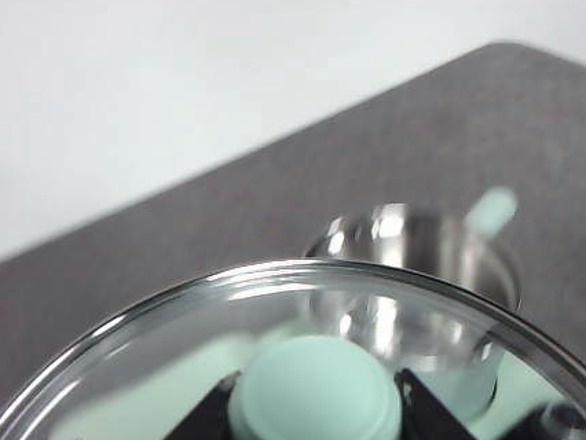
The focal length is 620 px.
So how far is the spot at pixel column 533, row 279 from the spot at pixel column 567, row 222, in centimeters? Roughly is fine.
11 centimeters.
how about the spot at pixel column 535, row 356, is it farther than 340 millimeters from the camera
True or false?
False.
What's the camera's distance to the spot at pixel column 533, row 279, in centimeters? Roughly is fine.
62 centimeters.
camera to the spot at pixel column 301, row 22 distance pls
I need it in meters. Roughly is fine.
0.79 meters.
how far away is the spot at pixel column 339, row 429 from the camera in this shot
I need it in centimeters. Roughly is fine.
10 centimeters.
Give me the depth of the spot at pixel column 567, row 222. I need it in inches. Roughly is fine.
27 inches.
